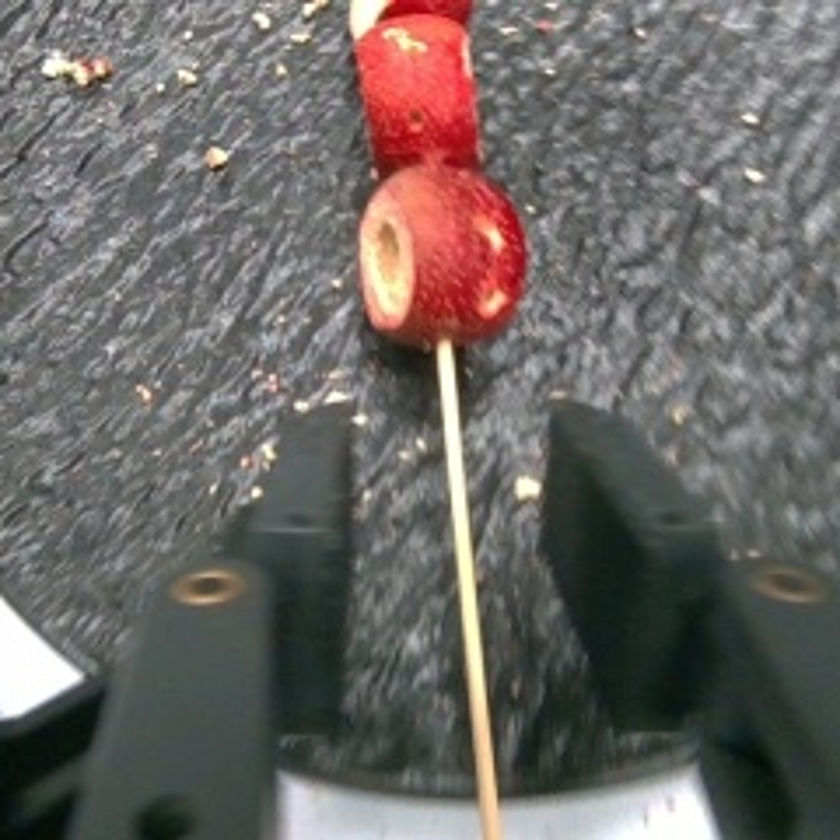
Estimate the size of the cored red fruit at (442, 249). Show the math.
True size ~ 2.4 cm
Opposite edges: (442, 166), (442, 337)
Size in pixels = 337 - 166 = 171 px
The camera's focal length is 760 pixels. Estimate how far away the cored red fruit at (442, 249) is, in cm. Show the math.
Depth = focal length * true size / size in pixels = 760 * 2.4 / 171 = 10.7 cm
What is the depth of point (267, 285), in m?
0.147
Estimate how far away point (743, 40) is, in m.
0.159
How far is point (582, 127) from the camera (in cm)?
15.9
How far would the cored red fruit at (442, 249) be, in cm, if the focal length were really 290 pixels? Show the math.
Depth = focal length * true size / size in pixels = 290 * 2.4 / 171 = 4.1 cm
